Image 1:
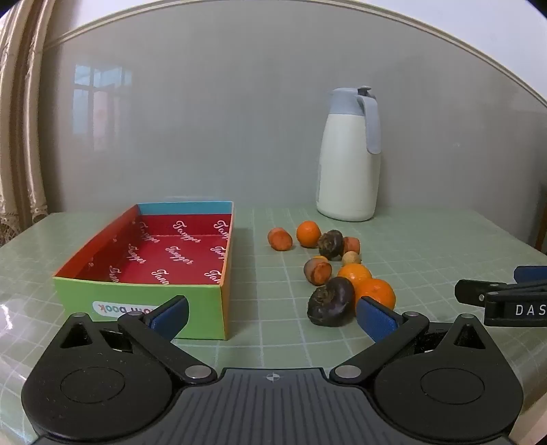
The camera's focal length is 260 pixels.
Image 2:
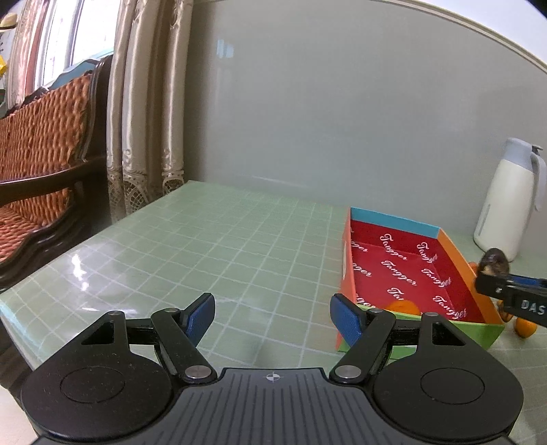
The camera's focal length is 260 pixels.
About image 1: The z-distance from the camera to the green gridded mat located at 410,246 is 15.3 inches.
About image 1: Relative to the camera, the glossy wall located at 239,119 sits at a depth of 20.8 inches.
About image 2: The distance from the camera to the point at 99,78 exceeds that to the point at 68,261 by 9.1 inches.
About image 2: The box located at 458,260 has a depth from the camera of 10.9 inches.
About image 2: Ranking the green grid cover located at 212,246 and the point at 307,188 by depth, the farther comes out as the point at 307,188.
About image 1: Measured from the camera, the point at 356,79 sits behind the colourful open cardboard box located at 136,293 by 12.9 inches.
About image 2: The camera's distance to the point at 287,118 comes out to 21.7 inches.
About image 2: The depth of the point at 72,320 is 7.3 inches.
